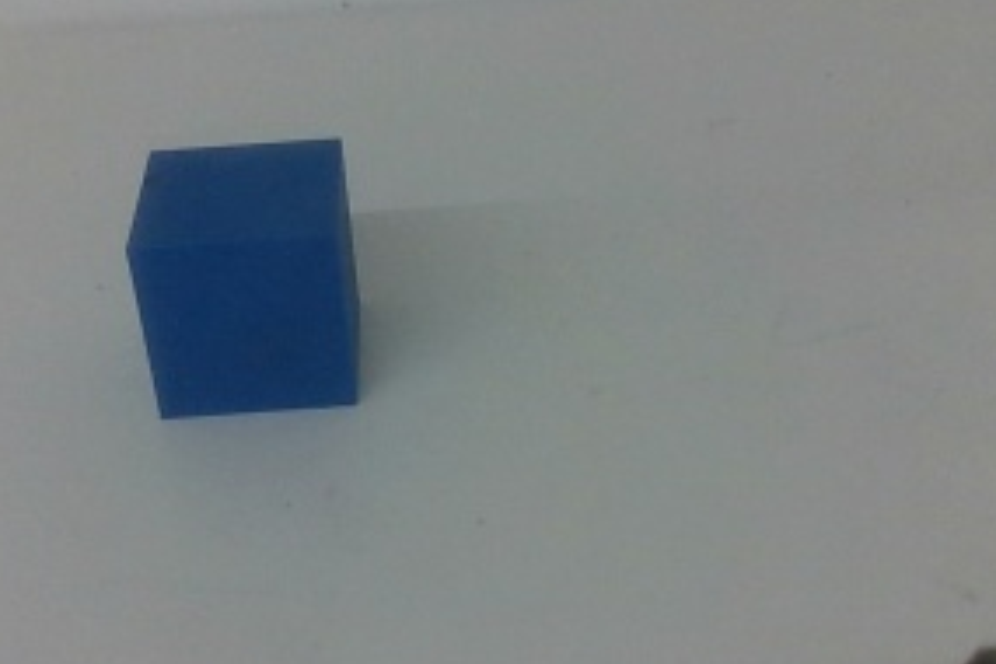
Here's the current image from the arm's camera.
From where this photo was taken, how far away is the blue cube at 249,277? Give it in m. 0.372
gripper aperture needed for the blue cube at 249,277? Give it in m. 0.053
